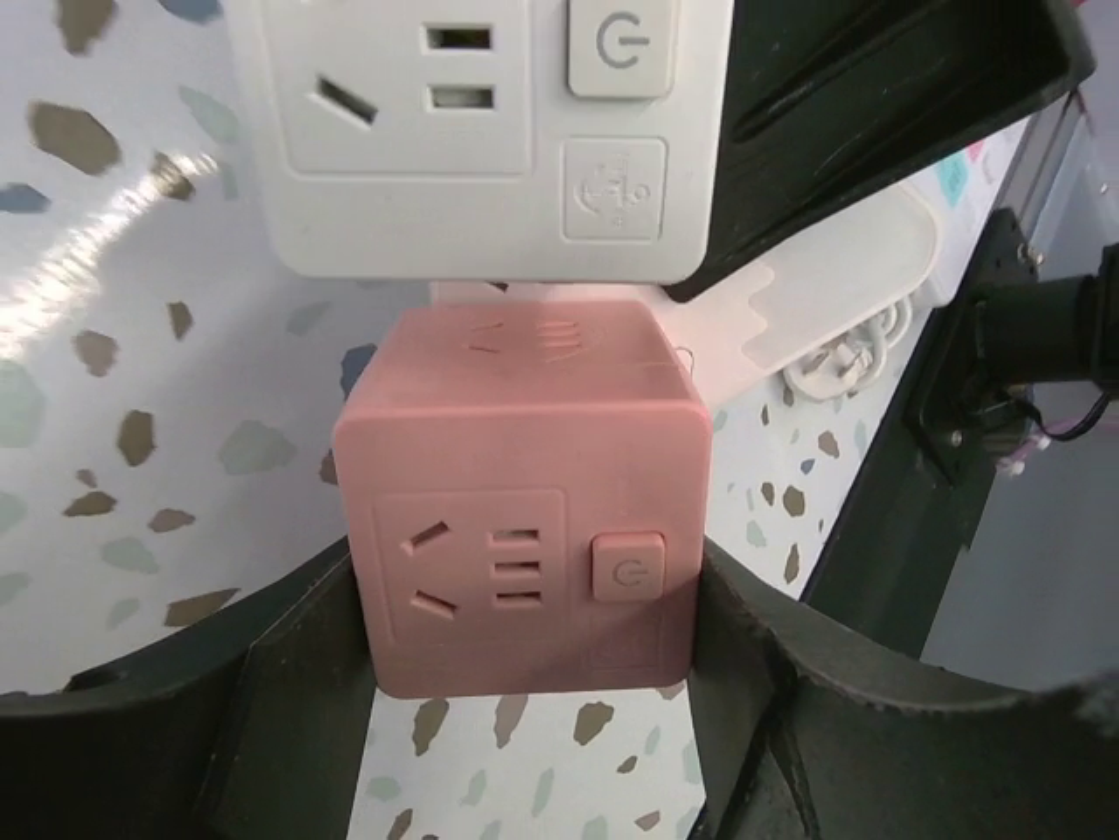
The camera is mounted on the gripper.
The span of the pink socket cube at (521, 445) from edge to edge is 6 centimetres.
The estimated depth of the pink socket cube at (521, 445) from the camera is 10 centimetres.
